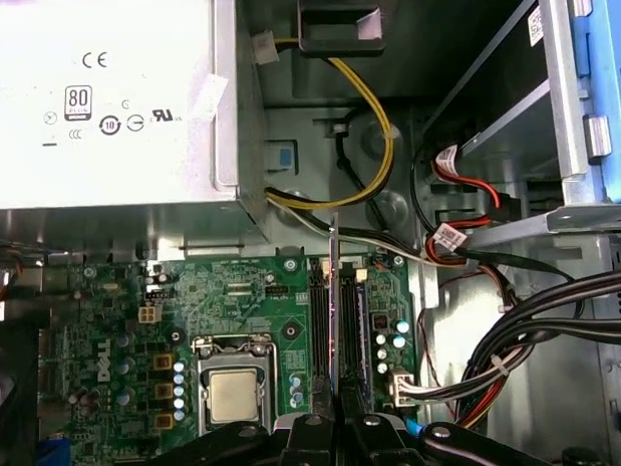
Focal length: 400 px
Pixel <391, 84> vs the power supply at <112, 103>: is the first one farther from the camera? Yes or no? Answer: Yes.
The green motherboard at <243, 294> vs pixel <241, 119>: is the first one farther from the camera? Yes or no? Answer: Yes.
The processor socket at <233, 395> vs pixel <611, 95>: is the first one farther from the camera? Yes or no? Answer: Yes.
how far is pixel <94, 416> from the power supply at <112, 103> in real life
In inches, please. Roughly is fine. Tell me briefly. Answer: A straight line from the power supply at <112, 103> to pixel <94, 416> would be 8 inches long.
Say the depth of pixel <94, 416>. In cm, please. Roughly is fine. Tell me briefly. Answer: Pixel <94, 416> has a depth from the camera of 25 centimetres.
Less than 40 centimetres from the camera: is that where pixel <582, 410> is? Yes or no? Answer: Yes.
